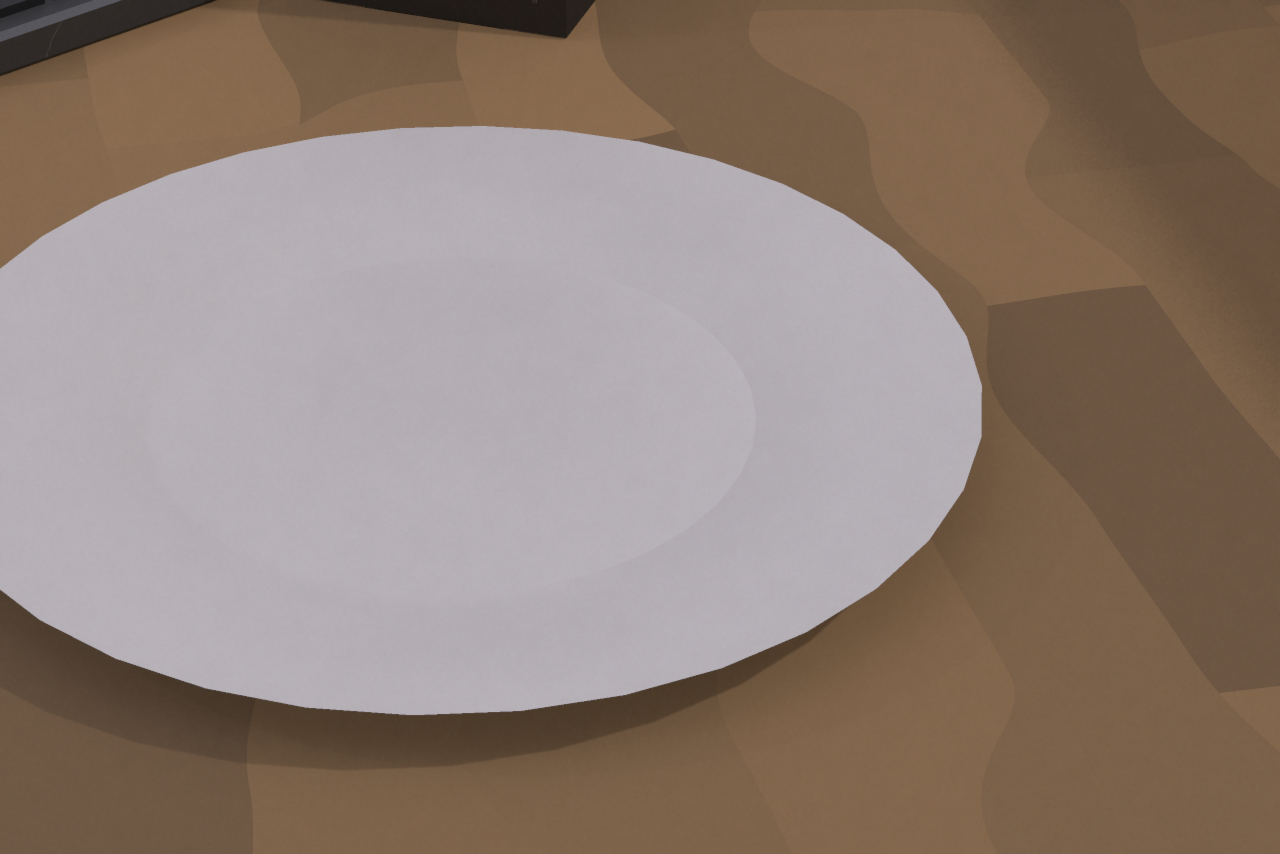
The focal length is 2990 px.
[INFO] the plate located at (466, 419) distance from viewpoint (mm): 731
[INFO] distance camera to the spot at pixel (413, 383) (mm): 744
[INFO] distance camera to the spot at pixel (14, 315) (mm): 751
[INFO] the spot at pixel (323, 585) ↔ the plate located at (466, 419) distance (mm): 74
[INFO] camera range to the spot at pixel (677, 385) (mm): 744
